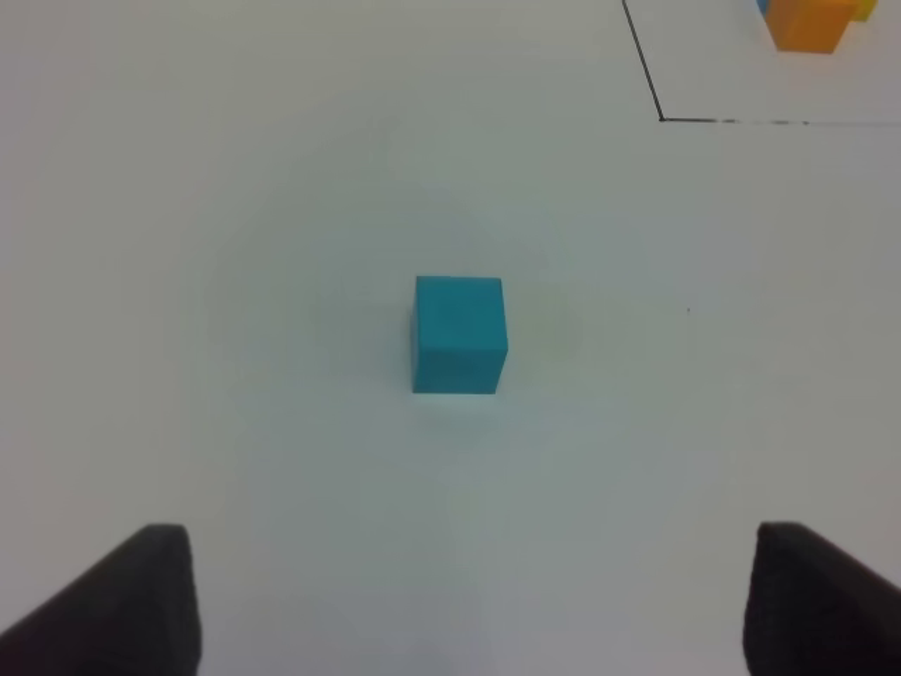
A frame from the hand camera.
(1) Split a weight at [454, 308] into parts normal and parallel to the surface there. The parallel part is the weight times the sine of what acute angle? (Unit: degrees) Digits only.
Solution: 2
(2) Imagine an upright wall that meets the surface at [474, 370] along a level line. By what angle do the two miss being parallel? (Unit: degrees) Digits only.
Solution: 2
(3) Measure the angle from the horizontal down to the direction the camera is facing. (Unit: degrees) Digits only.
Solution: 55
